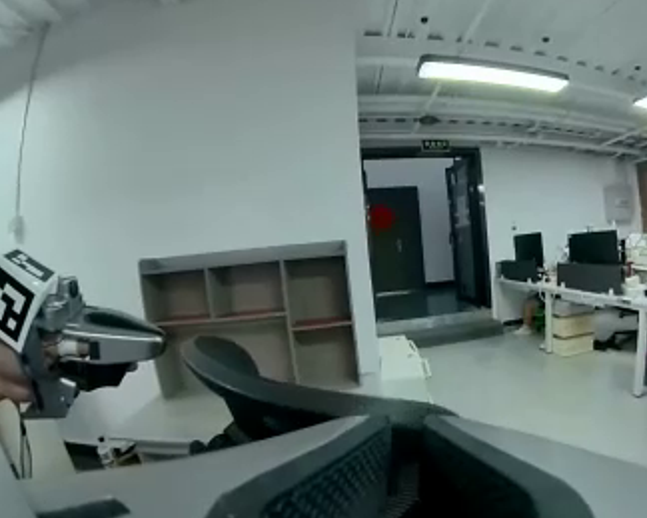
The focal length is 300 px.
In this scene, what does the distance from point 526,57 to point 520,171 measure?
232.9cm

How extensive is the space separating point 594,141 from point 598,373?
376.6 cm

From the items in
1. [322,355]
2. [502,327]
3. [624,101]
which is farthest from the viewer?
[502,327]

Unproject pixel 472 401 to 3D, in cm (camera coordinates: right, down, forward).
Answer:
(116.8, 117.1, 209.2)

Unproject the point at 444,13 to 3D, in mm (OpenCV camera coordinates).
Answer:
(776, -1831, 1752)

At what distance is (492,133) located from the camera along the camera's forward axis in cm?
364.6

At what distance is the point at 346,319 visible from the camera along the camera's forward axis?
4.206 feet

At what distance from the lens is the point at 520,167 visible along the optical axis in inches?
154.76

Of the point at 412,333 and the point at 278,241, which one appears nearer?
the point at 278,241

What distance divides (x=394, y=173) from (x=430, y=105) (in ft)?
6.059

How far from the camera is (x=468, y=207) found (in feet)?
14.070

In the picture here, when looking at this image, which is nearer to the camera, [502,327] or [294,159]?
[294,159]

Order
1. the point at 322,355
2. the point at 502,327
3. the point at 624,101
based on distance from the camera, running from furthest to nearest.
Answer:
the point at 502,327 → the point at 624,101 → the point at 322,355

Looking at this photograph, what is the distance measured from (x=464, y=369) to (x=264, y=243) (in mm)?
2495

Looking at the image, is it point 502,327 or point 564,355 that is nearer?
point 564,355

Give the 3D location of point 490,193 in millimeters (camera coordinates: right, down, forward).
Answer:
(2468, -1037, 4029)

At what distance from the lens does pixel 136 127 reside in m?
1.466

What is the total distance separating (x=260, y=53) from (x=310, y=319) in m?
1.322

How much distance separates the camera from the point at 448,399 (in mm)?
2209

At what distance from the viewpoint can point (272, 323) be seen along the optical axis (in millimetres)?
1340

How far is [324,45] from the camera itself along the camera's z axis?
4.498 ft

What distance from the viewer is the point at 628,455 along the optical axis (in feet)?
3.076

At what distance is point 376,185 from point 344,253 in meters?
3.720
